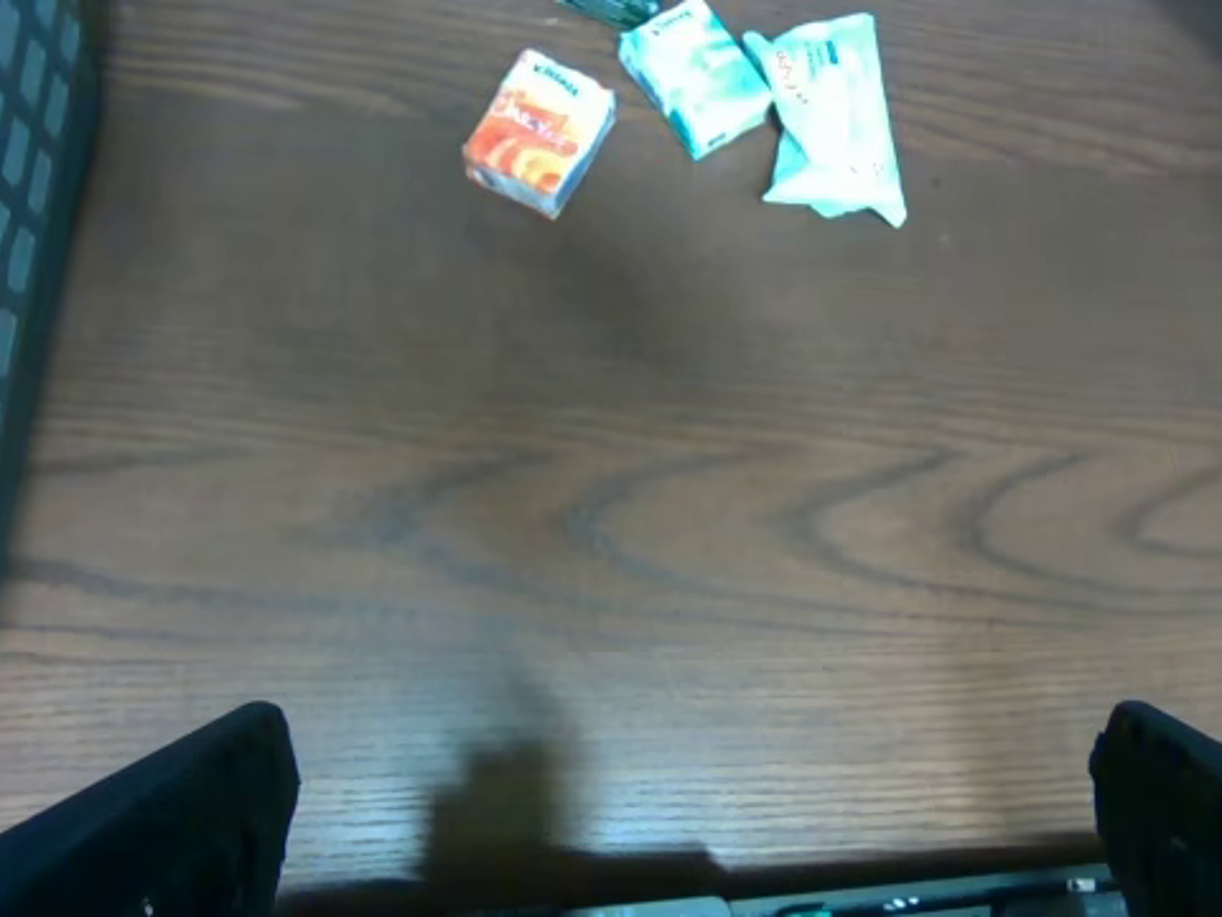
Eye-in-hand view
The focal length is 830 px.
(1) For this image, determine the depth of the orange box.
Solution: approx. 0.421 metres
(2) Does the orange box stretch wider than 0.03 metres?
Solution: yes
